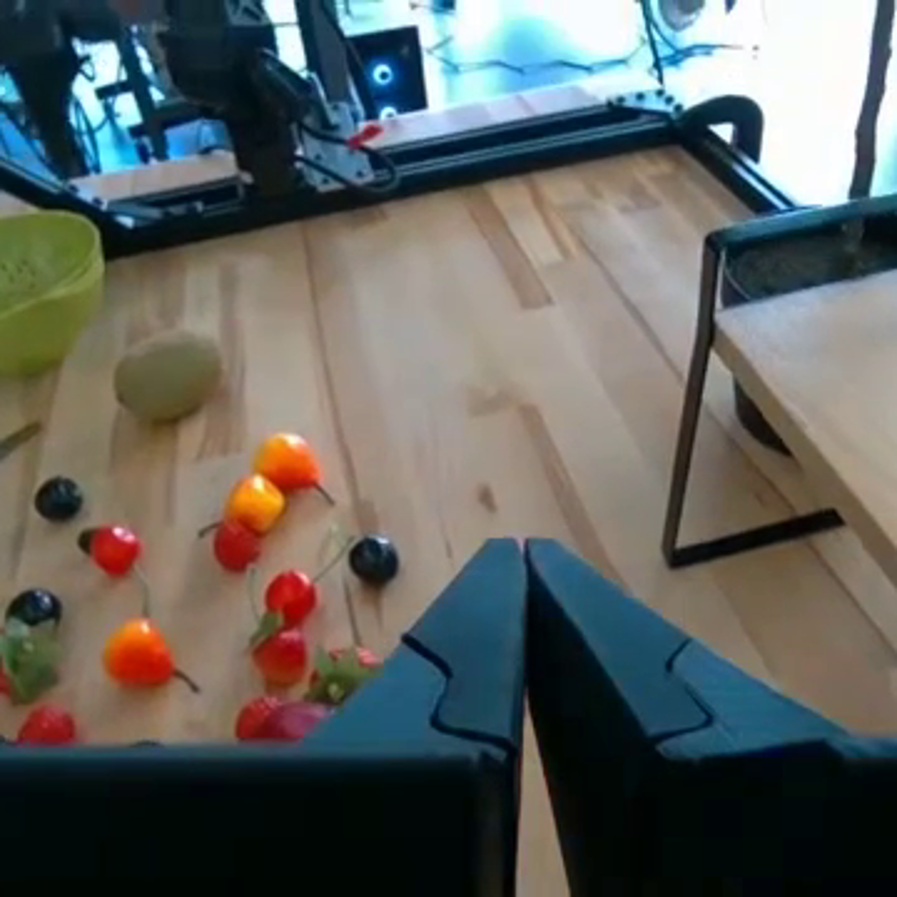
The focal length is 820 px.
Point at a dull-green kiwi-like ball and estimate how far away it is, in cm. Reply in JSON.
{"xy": [168, 372], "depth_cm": 49.9}
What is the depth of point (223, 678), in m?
0.379
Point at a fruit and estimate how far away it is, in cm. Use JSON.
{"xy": [56, 499], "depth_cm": 45.5}
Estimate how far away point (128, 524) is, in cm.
45.7
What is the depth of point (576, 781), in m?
0.077
